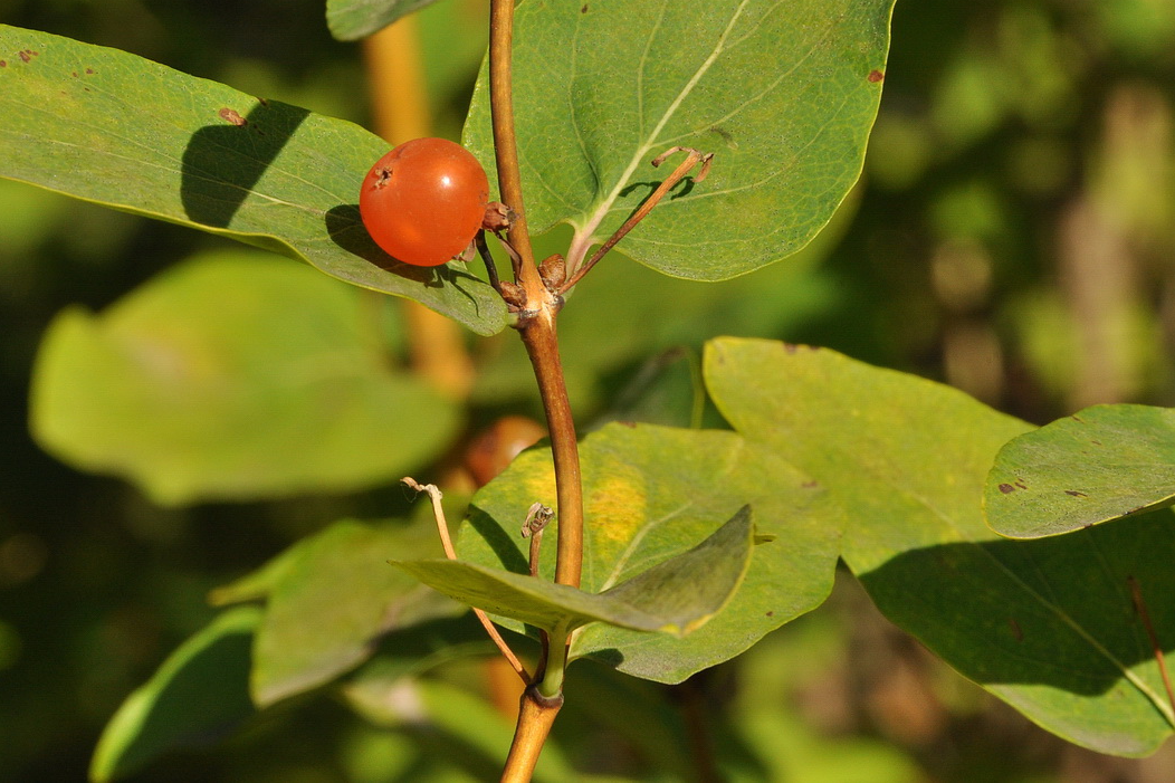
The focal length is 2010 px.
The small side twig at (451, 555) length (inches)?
approximately 0.5 inches

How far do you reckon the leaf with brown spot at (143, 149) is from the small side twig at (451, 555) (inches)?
approximately 1.2 inches

